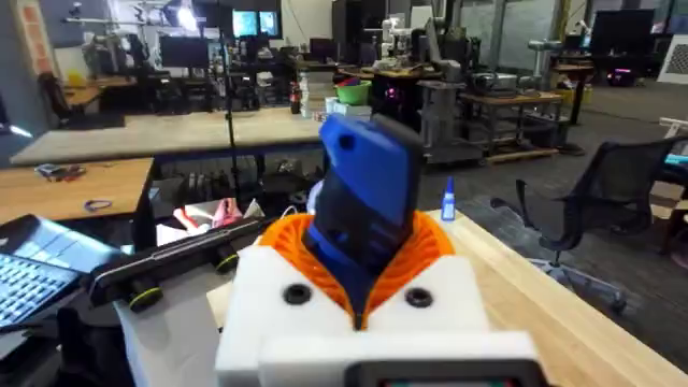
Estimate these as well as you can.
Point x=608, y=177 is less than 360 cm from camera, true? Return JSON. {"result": true}
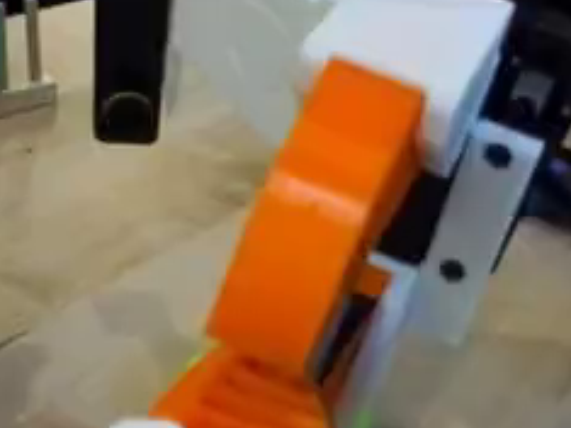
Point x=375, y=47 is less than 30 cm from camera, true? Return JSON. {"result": true}
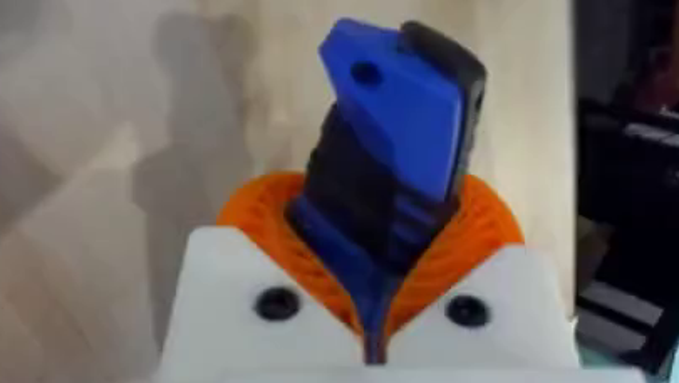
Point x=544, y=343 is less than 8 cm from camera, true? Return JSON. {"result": false}
